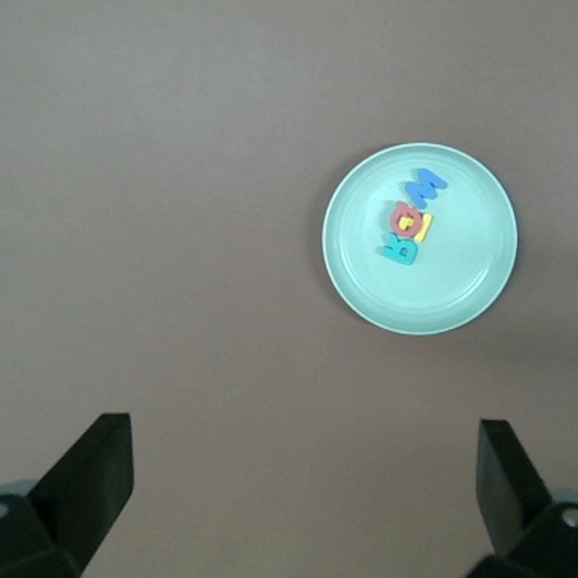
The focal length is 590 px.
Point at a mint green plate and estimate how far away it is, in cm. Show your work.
Position in the image: (457, 273)
Edge pixels: (323, 238), (516, 238)
Span in pixels = 516 - 323 = 193 px
True span ≈ 19.8 cm
Distance from the camera = focal length × true span / span in pixels = 590 × 19.8 / 193 = 60.5 cm
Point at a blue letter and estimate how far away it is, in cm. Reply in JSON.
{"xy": [420, 190], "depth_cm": 61.5}
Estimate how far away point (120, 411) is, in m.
0.670
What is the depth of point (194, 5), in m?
0.614
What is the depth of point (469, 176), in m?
0.607
